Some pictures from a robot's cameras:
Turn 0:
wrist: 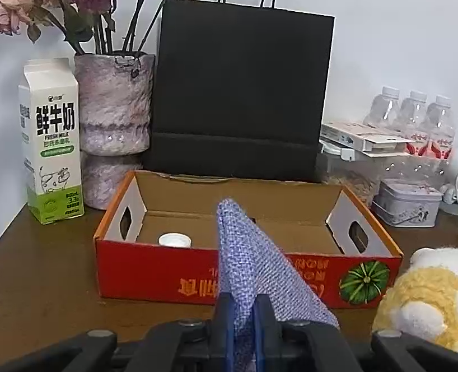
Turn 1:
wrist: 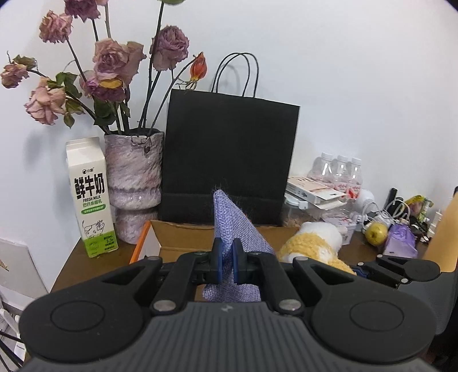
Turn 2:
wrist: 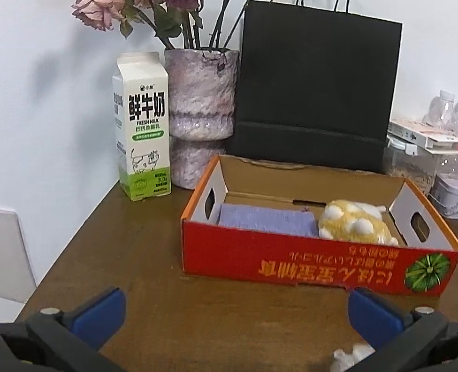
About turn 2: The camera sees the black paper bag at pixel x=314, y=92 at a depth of 533 mm.
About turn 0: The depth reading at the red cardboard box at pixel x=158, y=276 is 414 mm.
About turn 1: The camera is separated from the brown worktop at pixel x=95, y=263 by 348 mm.
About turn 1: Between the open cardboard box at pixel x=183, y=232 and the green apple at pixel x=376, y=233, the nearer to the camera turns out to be the open cardboard box.
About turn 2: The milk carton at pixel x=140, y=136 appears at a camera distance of 522 mm.
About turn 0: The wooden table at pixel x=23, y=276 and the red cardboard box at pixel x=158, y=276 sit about 174 mm from each other.
